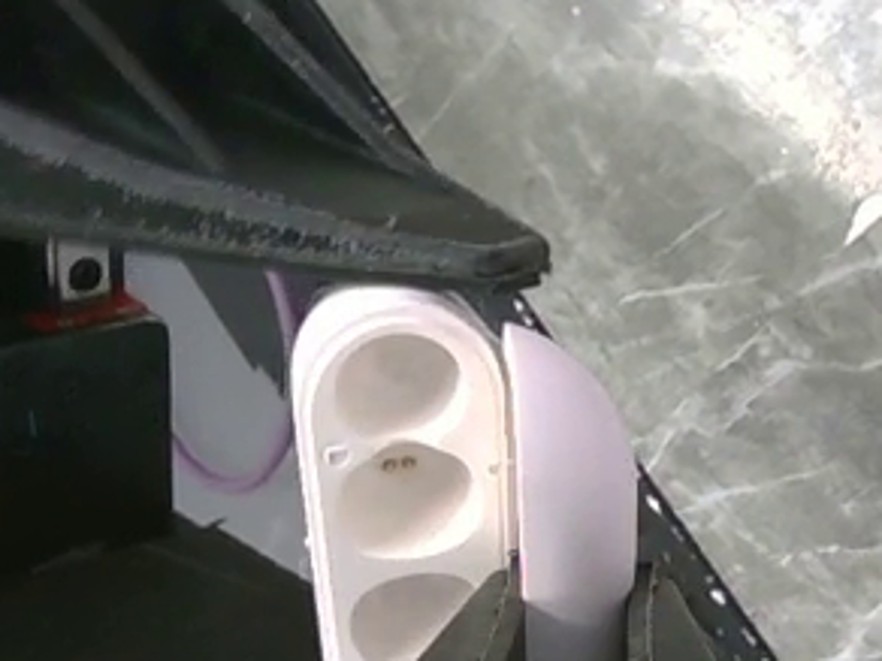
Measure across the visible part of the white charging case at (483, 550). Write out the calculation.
Actual size ~ 4.0 cm
Opposite edges: (313, 569), (634, 535)
Apparent size = sqrt((634 - 313)**2 + (569 - 535)**2) = 323 px
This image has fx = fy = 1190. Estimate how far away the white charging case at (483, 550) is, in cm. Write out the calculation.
Distance = focal length * actual size / apparent size = 1190 * 4.0 / 323 = 14.7 cm
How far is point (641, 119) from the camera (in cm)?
38.7
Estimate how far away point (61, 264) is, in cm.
18.8
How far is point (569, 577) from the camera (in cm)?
13.6
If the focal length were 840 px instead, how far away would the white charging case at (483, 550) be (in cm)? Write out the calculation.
Distance = focal length * actual size / apparent size = 840 * 4.0 / 323 = 10.4 cm
